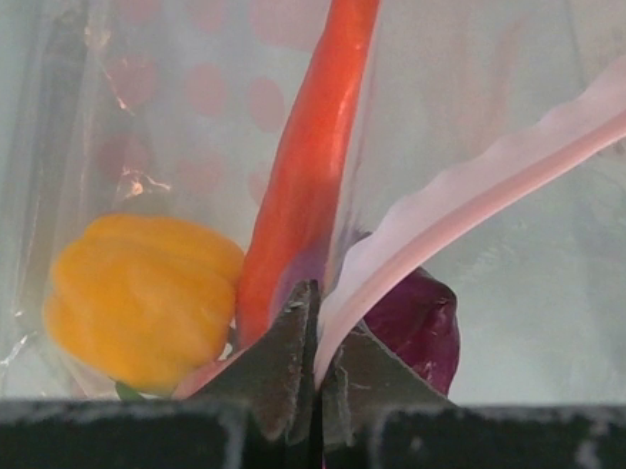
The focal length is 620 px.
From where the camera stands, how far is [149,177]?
0.323 metres

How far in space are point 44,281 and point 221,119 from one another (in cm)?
12.3

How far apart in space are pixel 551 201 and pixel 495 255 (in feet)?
0.194

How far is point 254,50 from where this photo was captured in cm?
33.5

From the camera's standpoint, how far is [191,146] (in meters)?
0.330

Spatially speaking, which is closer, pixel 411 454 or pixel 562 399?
pixel 411 454

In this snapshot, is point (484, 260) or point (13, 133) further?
point (484, 260)

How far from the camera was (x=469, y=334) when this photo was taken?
40.4 cm

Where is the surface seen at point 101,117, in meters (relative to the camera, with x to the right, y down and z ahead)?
(-0.107, -0.059, 0.311)

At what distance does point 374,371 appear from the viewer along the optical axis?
9.1cm

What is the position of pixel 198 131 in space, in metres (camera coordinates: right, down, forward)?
(-0.061, -0.055, 0.330)

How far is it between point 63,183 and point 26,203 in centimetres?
2.0

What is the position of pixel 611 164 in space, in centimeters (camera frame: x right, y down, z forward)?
(21.7, -5.1, 43.8)

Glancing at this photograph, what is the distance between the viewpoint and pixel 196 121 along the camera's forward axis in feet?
1.080

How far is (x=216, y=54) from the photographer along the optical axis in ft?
1.079

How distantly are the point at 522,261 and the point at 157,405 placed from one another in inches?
16.16

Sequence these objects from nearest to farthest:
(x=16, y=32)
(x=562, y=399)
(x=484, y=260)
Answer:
(x=16, y=32)
(x=484, y=260)
(x=562, y=399)

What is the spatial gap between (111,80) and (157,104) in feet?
0.083

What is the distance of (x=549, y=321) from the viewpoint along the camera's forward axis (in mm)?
429

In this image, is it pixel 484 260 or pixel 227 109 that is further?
pixel 484 260

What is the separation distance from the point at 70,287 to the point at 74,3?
14.0 cm

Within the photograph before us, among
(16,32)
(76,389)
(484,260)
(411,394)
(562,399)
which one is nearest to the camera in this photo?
(411,394)

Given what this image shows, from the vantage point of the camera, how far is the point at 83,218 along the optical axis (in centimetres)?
31.2
